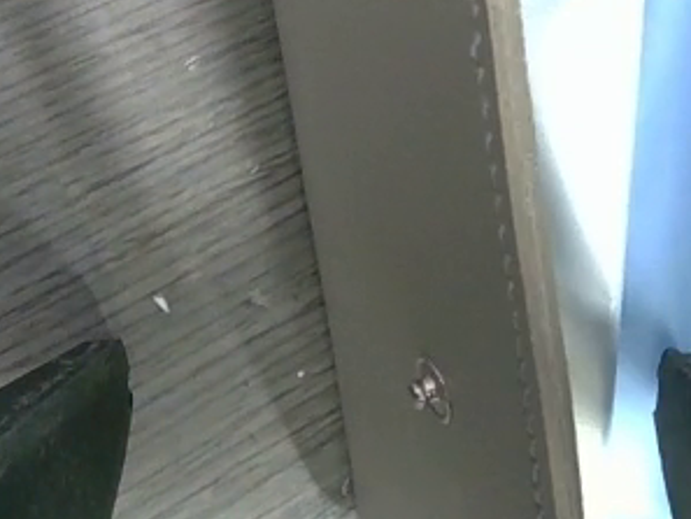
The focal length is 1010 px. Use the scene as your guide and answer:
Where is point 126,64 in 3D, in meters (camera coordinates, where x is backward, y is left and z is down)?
(-0.144, 0.031, -0.028)

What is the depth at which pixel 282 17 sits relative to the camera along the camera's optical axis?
142 mm

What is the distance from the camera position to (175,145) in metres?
0.15

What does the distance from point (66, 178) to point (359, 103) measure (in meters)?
0.05

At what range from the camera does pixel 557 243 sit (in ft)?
0.41

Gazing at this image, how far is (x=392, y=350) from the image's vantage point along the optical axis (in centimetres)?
13.7

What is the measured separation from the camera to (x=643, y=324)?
13.7cm

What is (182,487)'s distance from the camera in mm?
167

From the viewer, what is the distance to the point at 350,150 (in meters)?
0.13

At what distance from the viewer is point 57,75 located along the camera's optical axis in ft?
0.46

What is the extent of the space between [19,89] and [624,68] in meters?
0.08

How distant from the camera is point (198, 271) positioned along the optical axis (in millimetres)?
157

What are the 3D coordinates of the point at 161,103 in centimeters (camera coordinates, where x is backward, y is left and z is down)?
(-14.7, 2.6, -2.3)

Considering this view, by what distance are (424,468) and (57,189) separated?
6.5 centimetres

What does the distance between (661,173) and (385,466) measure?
6.2cm

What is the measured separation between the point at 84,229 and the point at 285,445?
51 millimetres

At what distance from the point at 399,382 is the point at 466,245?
0.122 feet

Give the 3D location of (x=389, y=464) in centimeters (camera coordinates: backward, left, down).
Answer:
(-15.1, -0.7, 3.1)
